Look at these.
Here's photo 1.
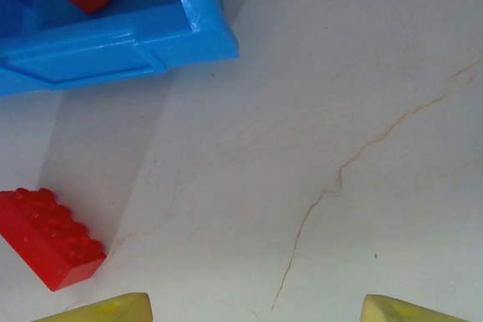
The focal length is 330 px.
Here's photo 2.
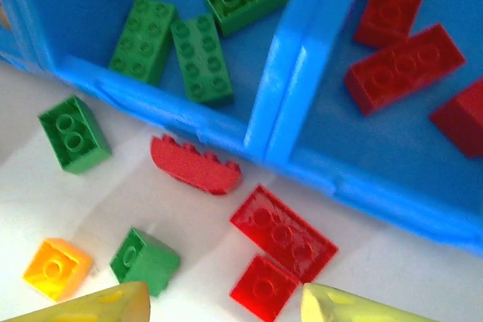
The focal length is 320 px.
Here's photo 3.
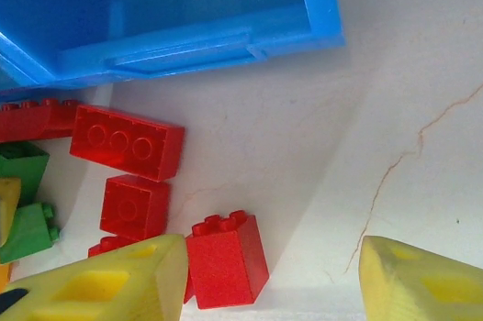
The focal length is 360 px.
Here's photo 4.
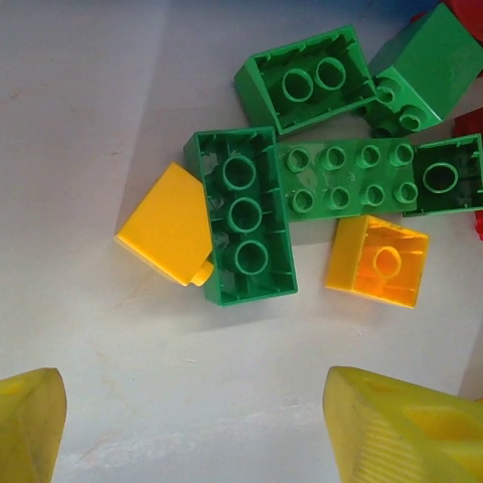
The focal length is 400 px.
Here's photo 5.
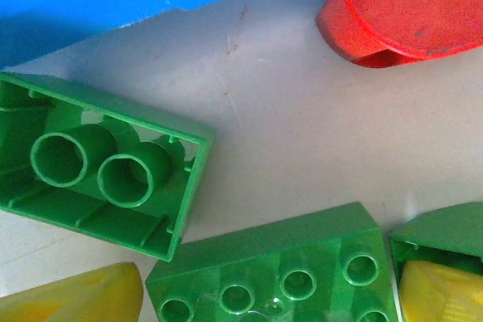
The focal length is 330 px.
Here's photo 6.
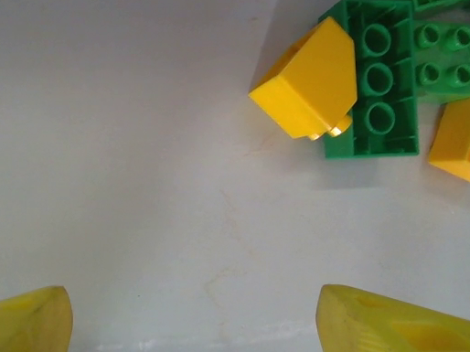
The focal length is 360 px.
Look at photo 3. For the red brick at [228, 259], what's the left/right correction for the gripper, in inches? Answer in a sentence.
The lateral offset of the red brick at [228, 259] from the gripper fingertips is 0.9in to the left.
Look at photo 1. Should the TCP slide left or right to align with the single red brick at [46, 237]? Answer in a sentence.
The lateral correction needed for the single red brick at [46, 237] is to the left.
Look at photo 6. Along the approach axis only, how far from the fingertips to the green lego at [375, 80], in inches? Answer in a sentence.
The green lego at [375, 80] lies ahead of the gripper tips, along the gripper axis, by 3.2in.
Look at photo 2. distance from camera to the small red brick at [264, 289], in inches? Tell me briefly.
The small red brick at [264, 289] sits 7.8in from the camera.
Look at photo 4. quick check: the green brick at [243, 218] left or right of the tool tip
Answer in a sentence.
To grasp the green brick at [243, 218], the jaws have to slide right.
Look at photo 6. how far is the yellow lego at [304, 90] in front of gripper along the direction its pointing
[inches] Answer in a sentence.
Counting only the direction the gripper points, the yellow lego at [304, 90] is ahead of the jaw tips by 2.3in.
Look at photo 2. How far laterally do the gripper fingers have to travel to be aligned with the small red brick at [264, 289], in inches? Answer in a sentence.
The lateral shift required before the jaws line up with the small red brick at [264, 289] is 1.0in to the right.
